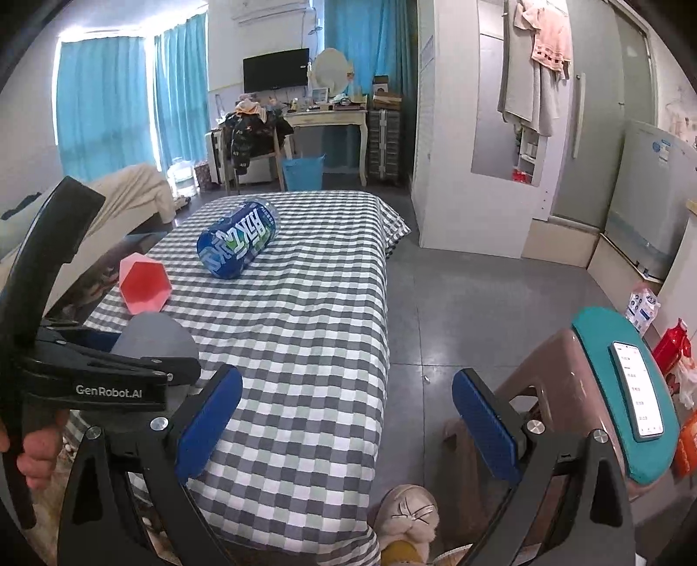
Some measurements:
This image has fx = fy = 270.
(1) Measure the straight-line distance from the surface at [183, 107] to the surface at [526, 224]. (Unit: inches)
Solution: 151.0 inches
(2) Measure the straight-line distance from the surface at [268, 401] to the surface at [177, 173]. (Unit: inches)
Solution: 120.0 inches
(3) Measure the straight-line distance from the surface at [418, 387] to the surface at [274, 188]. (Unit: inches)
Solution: 86.4 inches
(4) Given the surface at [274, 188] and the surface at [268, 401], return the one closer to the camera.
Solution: the surface at [268, 401]
